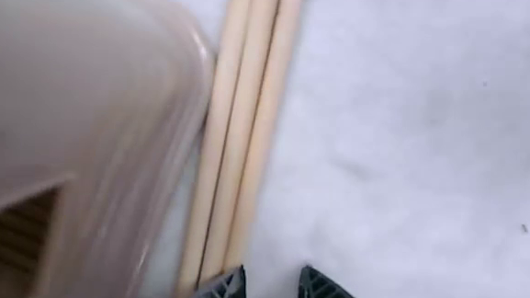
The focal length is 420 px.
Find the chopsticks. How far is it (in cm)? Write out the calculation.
Location: (247, 125)
Endpoints: (204, 136), (268, 150)
Size in the image = √((268 - 204)² + (150 - 136)²) = 66 px
Real size ≈ 1.8 cm
Distance = focal length · real size / size in the image = 420 · 1.8 / 66 = 11.5 cm
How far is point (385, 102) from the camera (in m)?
0.11
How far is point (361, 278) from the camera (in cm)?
12.3
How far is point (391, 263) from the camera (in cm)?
12.1
